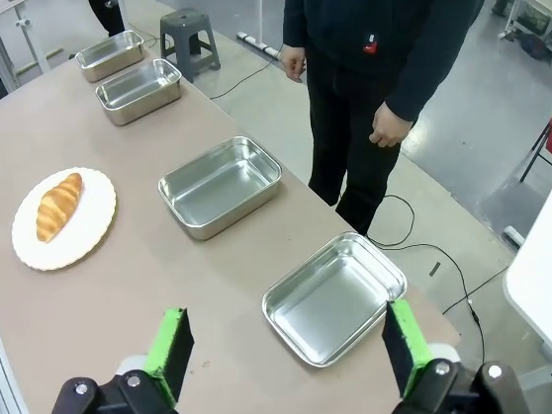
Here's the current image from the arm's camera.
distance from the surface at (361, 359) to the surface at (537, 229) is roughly 47 centimetres
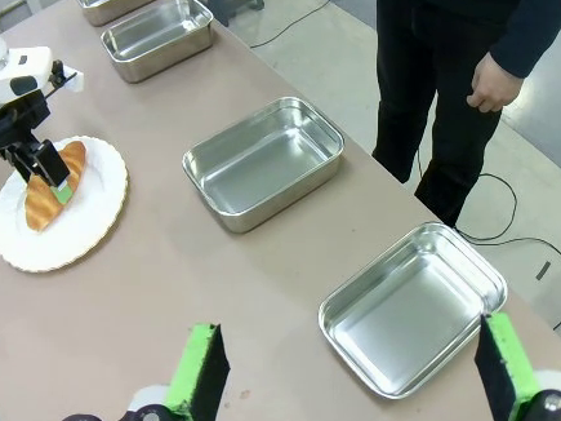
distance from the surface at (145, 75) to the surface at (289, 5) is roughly 187 centimetres
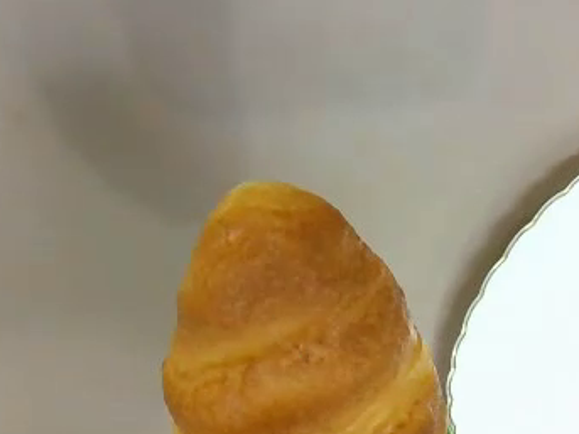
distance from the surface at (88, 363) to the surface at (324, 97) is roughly 15 centimetres
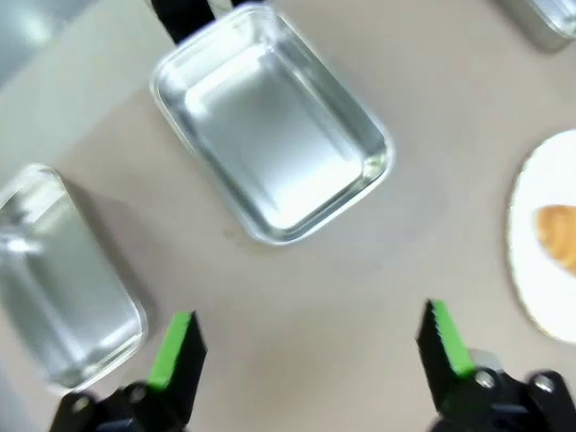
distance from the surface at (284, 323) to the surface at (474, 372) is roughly 25 centimetres
